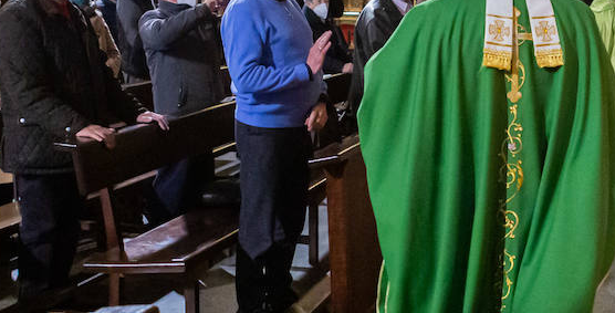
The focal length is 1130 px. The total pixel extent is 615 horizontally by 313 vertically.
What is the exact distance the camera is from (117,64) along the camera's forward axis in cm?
786

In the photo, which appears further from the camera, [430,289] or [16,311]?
[16,311]

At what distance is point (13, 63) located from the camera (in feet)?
16.0

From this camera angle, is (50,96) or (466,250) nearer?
(466,250)

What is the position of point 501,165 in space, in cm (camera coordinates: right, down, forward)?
(57, 2, 329)

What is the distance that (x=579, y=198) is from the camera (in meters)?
3.18

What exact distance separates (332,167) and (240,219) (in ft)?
2.92

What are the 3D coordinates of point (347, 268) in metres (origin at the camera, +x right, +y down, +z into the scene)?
(0.16, 0.43, 4.35)

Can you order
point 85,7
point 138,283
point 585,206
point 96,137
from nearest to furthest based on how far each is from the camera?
point 585,206 < point 96,137 < point 138,283 < point 85,7

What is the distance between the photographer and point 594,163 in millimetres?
3182

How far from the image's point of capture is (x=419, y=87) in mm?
3263

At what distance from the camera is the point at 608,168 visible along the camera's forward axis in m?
3.23

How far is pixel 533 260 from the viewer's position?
10.6ft

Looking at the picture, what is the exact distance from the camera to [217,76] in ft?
22.0

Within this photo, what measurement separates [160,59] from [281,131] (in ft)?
6.29

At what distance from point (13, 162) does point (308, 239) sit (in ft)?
6.88

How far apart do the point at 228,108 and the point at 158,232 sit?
3.90 feet

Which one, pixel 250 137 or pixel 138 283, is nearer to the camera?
pixel 250 137

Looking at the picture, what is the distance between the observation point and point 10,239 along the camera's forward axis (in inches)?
256

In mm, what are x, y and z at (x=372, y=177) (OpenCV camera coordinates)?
(191, 62, 3340)

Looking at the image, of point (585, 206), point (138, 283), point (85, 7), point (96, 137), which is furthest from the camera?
point (85, 7)

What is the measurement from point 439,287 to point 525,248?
0.29 metres

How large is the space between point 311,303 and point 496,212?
5.50ft
